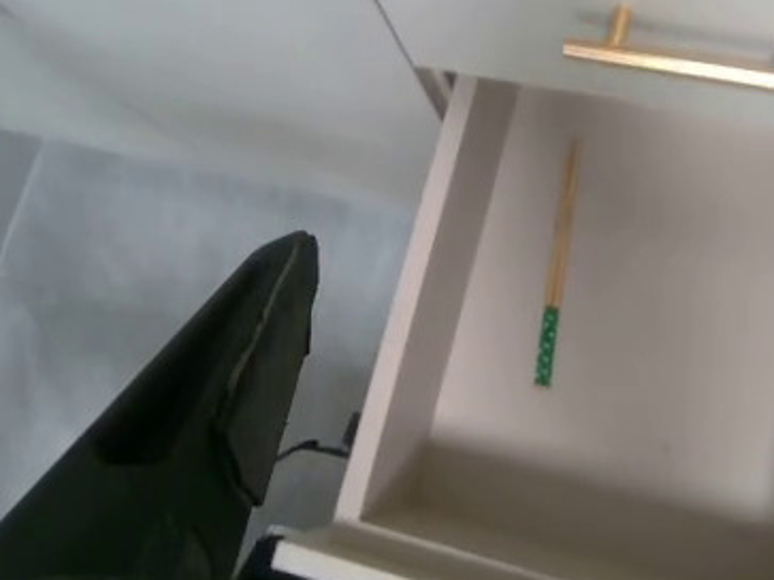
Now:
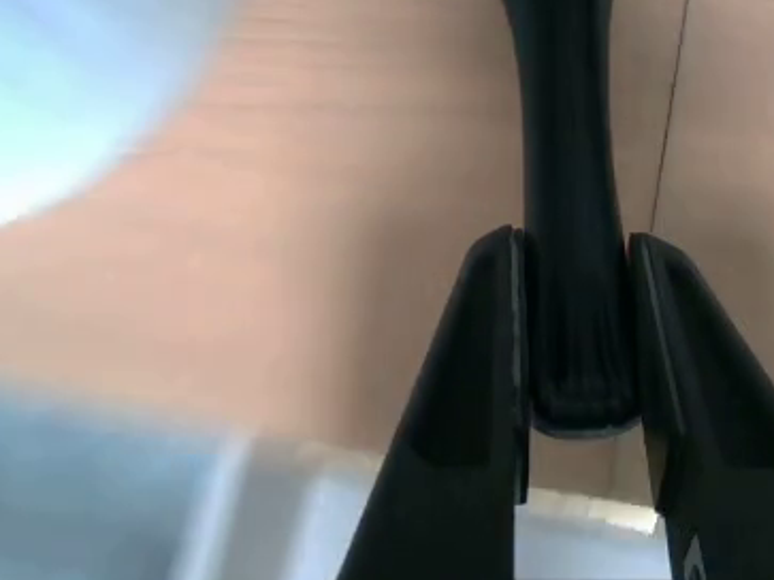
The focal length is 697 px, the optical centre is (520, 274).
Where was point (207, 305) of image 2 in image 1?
out of view
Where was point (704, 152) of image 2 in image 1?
out of view
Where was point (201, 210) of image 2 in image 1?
out of view
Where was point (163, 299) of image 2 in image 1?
out of view
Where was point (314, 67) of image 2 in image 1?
out of view
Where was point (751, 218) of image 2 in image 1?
out of view
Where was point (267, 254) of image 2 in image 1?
out of view
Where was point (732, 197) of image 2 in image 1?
out of view
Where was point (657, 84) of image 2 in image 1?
out of view
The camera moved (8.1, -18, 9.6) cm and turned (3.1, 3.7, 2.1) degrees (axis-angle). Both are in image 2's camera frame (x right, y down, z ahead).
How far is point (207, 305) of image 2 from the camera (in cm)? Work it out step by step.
Match in image 1: out of view, so can't triangulate
Estimated depth ~ 19.1 cm
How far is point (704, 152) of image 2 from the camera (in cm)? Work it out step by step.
Match in image 1: out of view, so can't triangulate
Estimated depth ~ 19.6 cm
